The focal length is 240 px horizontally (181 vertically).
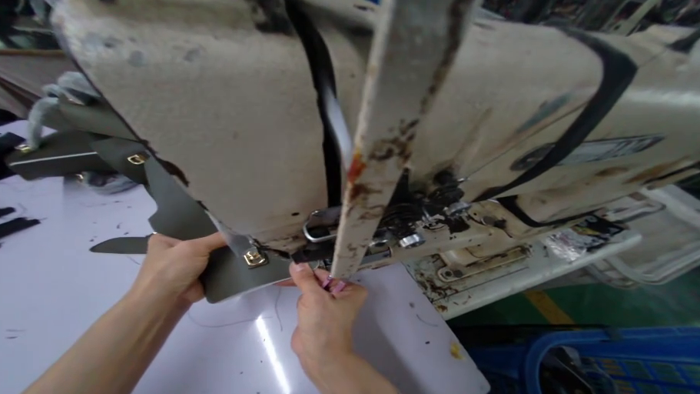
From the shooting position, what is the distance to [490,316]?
3.281 ft

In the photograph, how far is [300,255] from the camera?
0.172 m

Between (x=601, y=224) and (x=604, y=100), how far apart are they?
680 mm

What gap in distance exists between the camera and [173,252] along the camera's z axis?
22.1cm

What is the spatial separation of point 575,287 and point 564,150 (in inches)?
67.07

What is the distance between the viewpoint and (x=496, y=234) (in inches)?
12.47

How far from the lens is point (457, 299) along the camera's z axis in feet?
1.220

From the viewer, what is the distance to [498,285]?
399 millimetres

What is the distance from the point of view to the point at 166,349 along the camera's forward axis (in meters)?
0.300

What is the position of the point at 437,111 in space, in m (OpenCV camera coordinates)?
(0.028, -0.035, 0.079)

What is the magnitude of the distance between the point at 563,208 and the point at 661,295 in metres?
2.230

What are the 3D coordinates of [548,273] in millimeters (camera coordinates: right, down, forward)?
(409, 206, 429)

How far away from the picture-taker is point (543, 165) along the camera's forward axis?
0.129 m

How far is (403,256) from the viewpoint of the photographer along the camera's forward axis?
0.969 feet

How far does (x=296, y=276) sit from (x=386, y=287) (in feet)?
0.650

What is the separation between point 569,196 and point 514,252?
0.280 meters

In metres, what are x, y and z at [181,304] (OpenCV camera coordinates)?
(-0.157, 0.134, 0.222)
